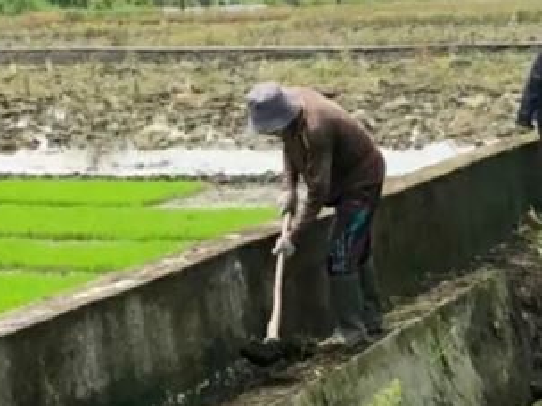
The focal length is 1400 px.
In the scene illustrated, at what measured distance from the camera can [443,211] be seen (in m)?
8.19

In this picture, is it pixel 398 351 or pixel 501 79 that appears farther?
pixel 501 79

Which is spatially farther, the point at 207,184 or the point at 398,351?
the point at 207,184

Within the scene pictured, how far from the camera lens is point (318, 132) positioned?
19.7ft

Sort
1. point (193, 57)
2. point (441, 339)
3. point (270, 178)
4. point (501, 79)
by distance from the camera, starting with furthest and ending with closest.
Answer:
point (193, 57) → point (501, 79) → point (270, 178) → point (441, 339)

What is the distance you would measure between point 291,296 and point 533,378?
1.90 meters

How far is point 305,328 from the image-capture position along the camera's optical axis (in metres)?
6.84

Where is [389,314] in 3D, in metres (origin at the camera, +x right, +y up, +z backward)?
(0.62, -0.58, -7.24)

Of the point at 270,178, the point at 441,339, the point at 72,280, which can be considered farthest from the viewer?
the point at 270,178

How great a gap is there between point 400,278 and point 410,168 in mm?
8241

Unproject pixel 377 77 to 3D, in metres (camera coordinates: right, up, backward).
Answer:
(2.02, 2.39, -26.47)

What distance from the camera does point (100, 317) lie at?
5630 mm

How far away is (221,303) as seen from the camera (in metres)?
6.38

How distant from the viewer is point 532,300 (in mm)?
8242

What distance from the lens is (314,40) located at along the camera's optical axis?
35.7 m

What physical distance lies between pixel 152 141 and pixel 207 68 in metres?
10.0

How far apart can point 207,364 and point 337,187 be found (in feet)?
3.21

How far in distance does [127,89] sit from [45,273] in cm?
1629

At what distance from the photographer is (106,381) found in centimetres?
565

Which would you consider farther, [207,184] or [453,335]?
[207,184]

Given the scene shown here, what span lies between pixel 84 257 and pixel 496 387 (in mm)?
4783

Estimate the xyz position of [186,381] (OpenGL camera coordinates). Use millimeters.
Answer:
(-358, -765, -6064)

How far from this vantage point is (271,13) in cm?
4956
